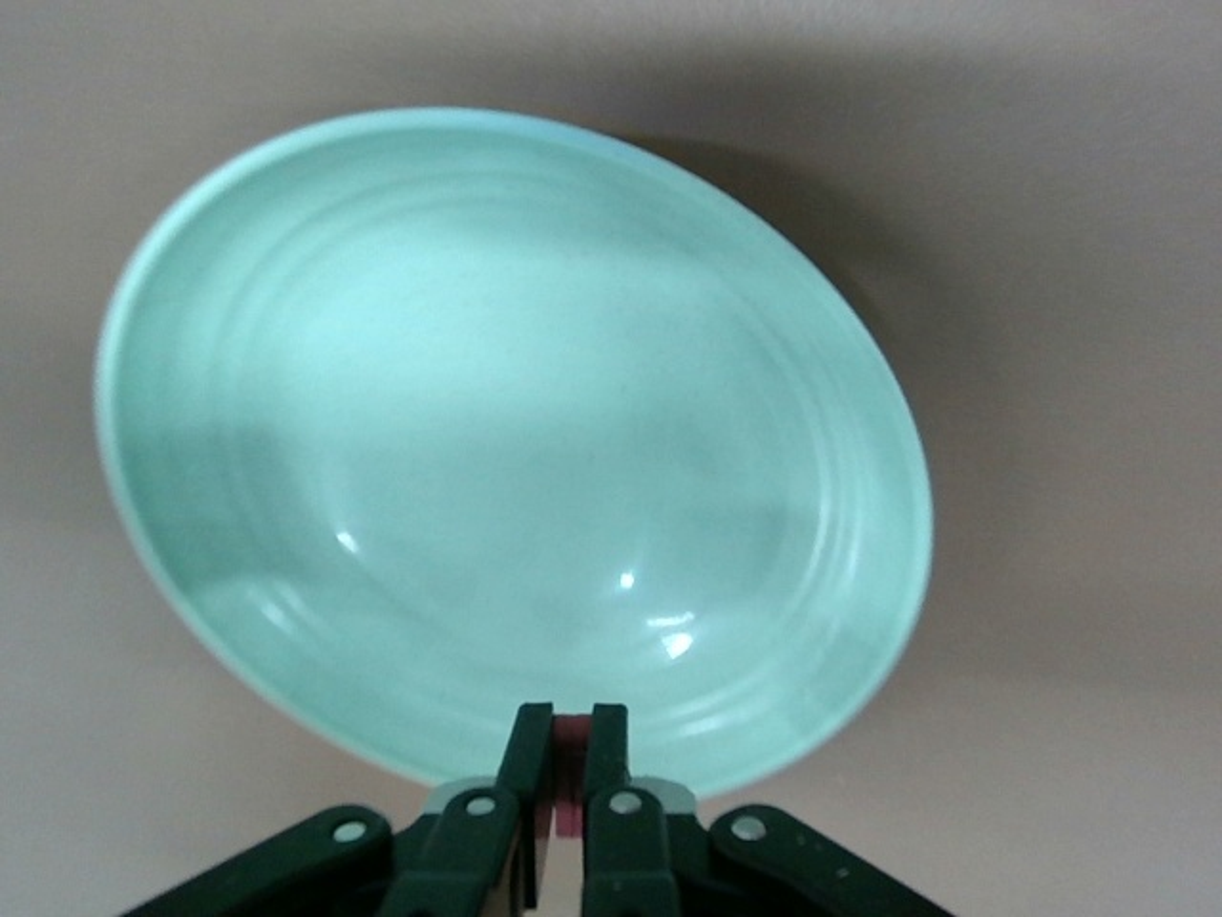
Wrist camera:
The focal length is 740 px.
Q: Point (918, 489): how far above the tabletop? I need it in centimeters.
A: 2.6
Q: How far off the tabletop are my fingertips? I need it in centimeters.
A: 5.7
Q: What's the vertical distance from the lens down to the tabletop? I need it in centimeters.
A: 16.1
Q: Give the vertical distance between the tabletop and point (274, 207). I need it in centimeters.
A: 1.7
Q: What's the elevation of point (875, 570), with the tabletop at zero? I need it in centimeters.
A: 1.9
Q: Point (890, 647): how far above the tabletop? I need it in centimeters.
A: 2.7
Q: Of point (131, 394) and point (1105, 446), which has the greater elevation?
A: point (131, 394)
